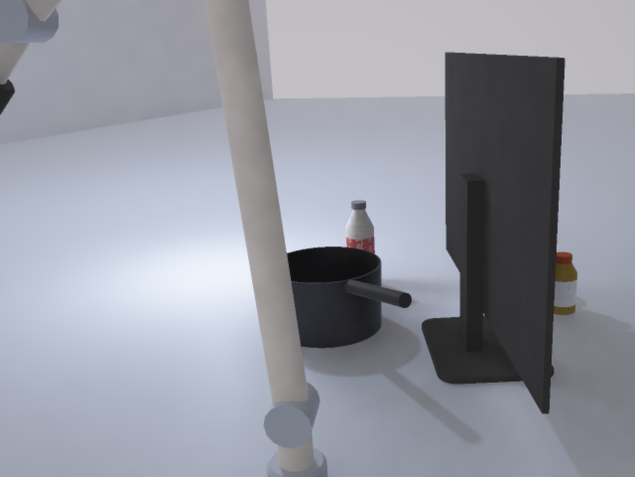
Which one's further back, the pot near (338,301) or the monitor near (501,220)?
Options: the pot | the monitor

the pot

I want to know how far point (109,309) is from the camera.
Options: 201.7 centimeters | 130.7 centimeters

130.7 centimeters

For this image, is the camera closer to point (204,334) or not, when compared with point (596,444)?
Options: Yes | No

No

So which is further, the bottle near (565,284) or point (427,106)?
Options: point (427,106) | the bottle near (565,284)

point (427,106)

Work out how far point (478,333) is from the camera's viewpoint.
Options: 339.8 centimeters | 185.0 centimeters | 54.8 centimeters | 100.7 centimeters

100.7 centimeters

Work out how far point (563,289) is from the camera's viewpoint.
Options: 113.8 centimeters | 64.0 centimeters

113.8 centimeters

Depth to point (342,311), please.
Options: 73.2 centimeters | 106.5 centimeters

106.5 centimeters

